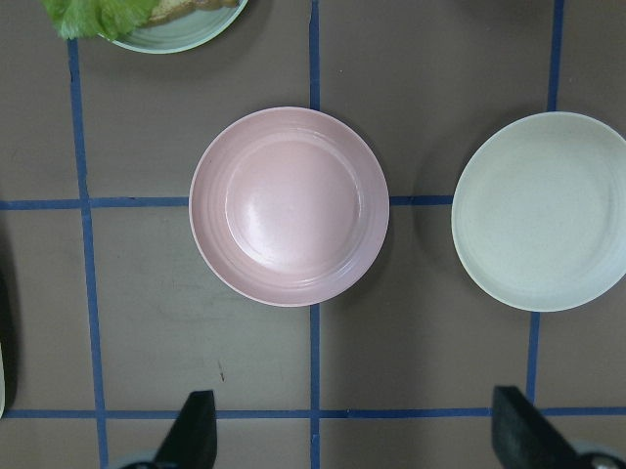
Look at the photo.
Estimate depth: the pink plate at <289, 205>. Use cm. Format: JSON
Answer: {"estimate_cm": 47.8}
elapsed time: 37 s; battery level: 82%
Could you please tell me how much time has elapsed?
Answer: The elapsed time is 37 seconds.
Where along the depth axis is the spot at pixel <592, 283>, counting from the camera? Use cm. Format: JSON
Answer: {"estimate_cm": 47.4}
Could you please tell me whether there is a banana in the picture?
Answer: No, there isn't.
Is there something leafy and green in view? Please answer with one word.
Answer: Yes
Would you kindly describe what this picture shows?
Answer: A pink plate and a white plate sit on a grey surface marked with a grid of blue lines, with part of another plate holding food at the top and dark gripper fingers at the bottom edge.
